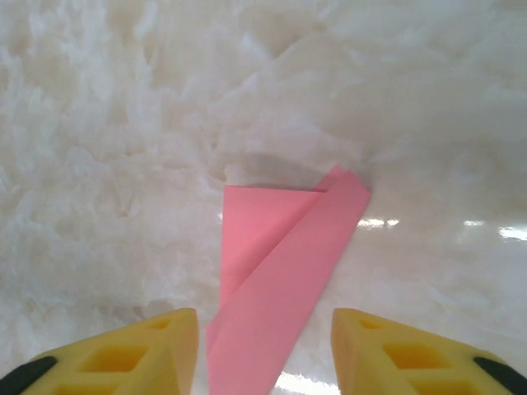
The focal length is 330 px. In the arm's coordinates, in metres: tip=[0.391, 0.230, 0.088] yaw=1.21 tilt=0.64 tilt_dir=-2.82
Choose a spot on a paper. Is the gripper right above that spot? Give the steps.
Paper: at (286, 238)
Going straight down, the gripper lands at: (331, 274)
Error right in the image: about -0.023 m
Error up in the image: about 0.018 m
Image right, in the arm's axes = (cos(yaw), sin(yaw)) = (cos(1.21), sin(1.21)) = (0.353, 0.936)
Image up, in the arm's axes = (-sin(yaw), cos(yaw)) = (-0.936, 0.353)
Move = error right * image right + error up * image up = -0.023 * (0.353, 0.936) + 0.018 * (-0.936, 0.353) = (-0.025, -0.015) m
Goal = tip + move = (0.391, 0.230) + (-0.025, -0.015) = (0.366, 0.215) m
Distance to move = sqrt((-0.025)^2 + (-0.015)^2) = 0.029 m
Lined up (within 0.02 m)? 0.029 >= 0.02, so no
